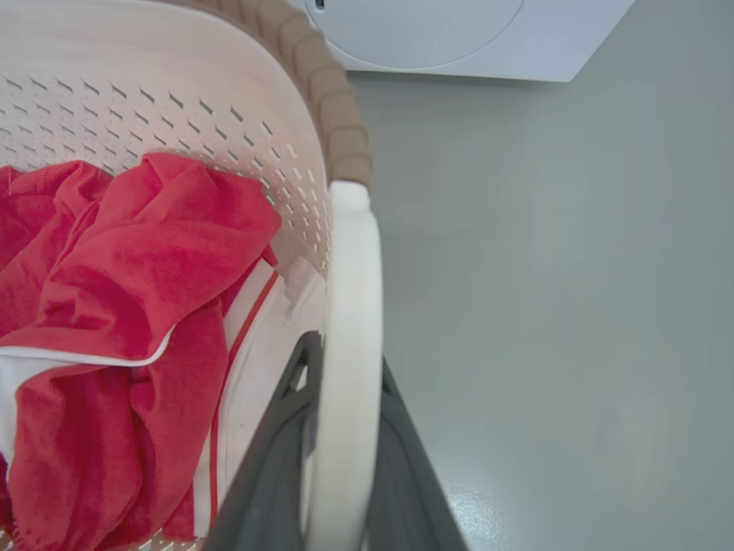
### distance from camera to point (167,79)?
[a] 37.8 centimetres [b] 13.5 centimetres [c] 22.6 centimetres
b

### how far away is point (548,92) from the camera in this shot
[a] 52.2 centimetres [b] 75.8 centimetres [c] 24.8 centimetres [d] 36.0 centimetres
c

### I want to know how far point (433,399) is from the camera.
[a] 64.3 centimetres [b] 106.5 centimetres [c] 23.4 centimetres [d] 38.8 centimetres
c

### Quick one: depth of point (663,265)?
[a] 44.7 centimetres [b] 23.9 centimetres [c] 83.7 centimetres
b

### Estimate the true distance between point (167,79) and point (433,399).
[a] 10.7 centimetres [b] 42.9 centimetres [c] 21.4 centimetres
c

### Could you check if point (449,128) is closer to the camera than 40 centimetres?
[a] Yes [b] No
a

